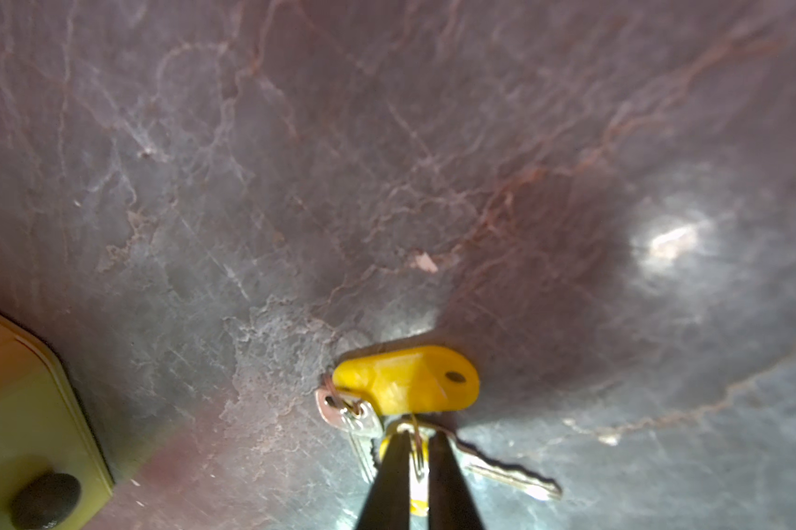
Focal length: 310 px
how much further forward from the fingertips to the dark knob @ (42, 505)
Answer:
Around 0.045 meters.
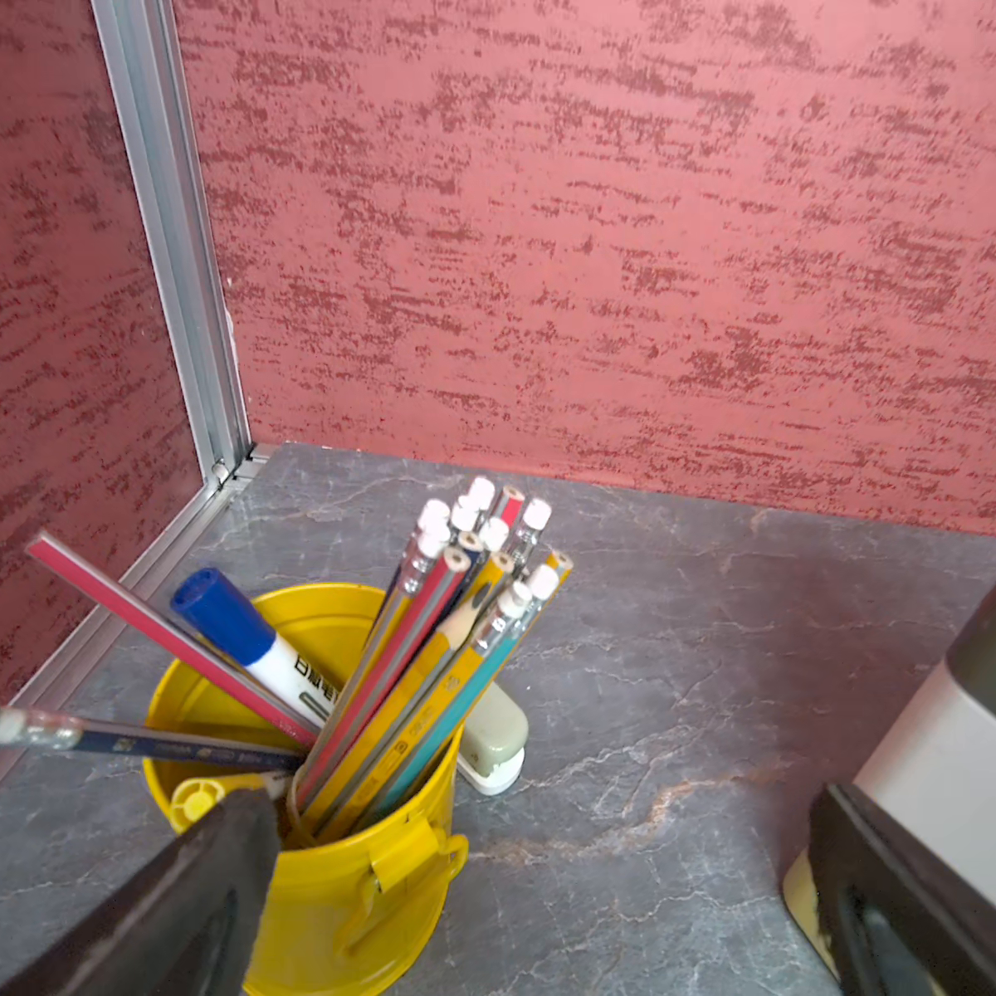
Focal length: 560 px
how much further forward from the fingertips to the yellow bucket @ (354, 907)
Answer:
Around 0.031 meters.
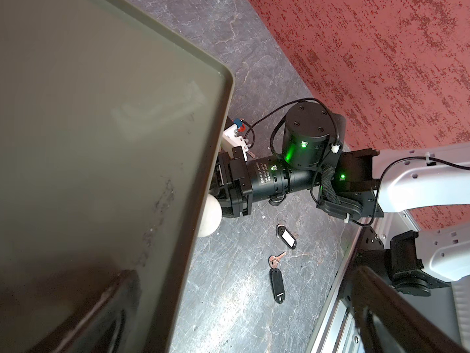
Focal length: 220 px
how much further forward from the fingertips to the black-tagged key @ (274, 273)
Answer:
Around 0.185 meters.
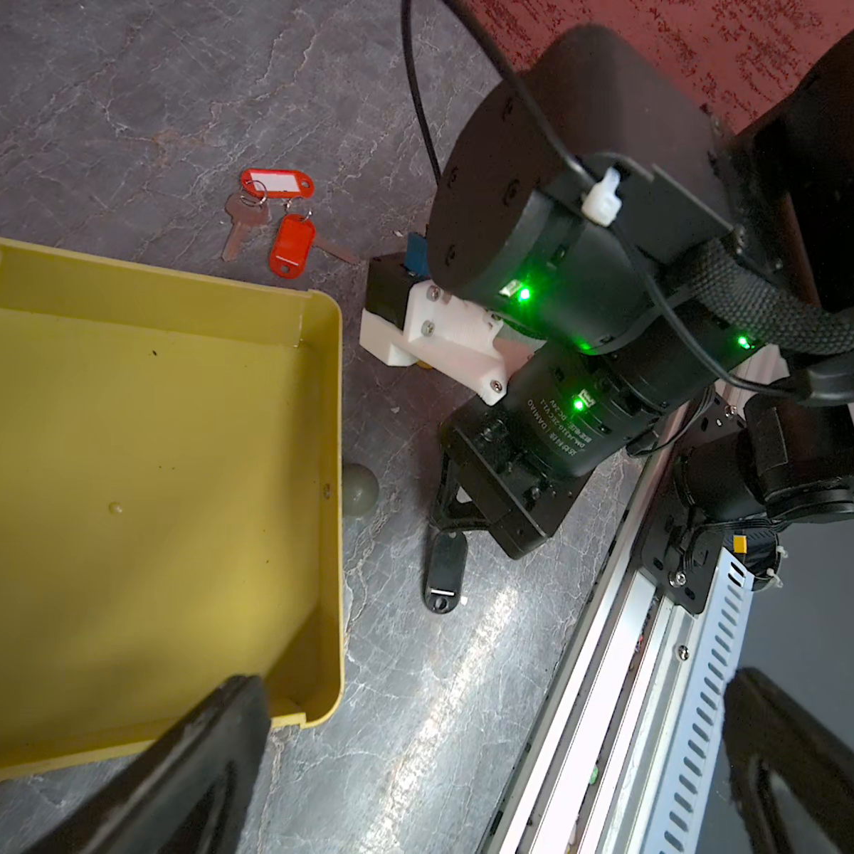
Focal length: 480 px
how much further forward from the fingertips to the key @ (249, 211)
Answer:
Around 0.289 meters.
